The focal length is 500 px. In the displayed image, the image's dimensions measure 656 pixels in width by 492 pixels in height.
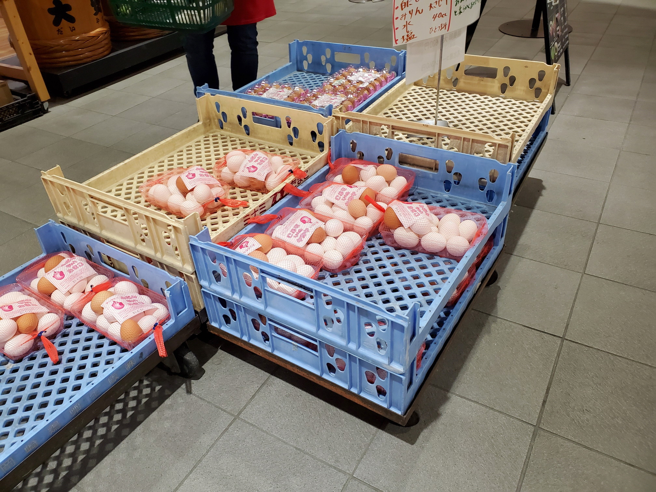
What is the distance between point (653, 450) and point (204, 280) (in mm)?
1458

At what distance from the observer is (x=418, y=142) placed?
2.21m

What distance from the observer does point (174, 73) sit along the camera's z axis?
4867mm

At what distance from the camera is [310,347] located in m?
1.57

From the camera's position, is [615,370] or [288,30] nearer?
[615,370]

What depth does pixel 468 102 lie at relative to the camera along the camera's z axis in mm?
2598

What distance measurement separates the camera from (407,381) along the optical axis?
4.36ft

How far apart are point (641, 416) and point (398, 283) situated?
0.87 metres

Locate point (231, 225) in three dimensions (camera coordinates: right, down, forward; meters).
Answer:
(-0.32, -0.07, 1.69)

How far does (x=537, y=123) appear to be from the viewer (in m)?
2.21

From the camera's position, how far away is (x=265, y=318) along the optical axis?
1595 mm

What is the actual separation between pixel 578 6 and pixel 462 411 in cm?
662

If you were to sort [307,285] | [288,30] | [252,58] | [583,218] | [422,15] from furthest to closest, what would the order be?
[288,30] → [252,58] → [583,218] → [422,15] → [307,285]

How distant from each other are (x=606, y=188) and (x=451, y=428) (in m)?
1.85

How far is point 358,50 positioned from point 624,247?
1828 millimetres

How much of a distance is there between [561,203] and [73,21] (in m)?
3.99

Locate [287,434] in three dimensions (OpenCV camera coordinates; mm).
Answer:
(-126, 591, 1583)

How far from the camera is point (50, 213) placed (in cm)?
284

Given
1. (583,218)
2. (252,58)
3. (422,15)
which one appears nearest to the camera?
(422,15)

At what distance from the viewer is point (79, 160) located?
3.38m

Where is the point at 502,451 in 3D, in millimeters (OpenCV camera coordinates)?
(520, 613, 1505)

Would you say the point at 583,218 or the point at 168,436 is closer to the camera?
the point at 168,436

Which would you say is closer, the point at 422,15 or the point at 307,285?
the point at 307,285
